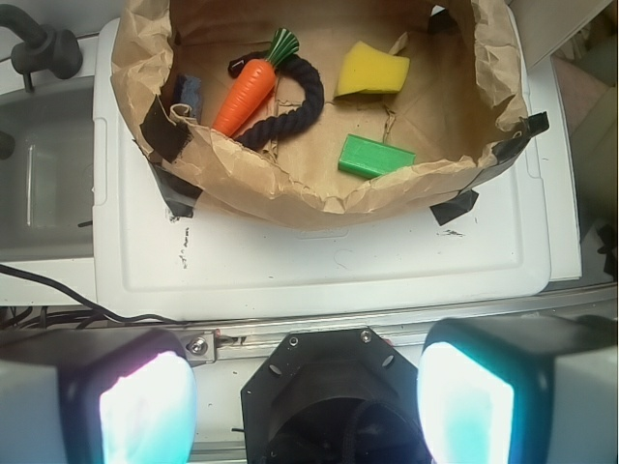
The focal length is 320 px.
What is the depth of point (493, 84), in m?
0.189
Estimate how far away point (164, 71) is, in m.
0.188
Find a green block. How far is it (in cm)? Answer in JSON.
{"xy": [366, 159], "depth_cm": 27.5}
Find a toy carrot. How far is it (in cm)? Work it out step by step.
Position in the image: (254, 84)
Edge pixels: (241, 73), (269, 91)
Apparent size = √((269 − 241)² + (91 − 73)²) = 33 px
Actual size ≈ 2.8 cm
Depth = focal length × actual size ÷ apparent size = 320 × 2.8 ÷ 33 = 27.2 cm
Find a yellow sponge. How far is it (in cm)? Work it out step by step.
Position in the image: (370, 72)
Edge pixels: (342, 67), (403, 84)
Apparent size = √((403 − 342)² + (84 − 67)²) = 63 px
Actual size ≈ 5.2 cm
Depth = focal length × actual size ÷ apparent size = 320 × 5.2 ÷ 63 = 26.4 cm
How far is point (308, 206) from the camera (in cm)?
17.0
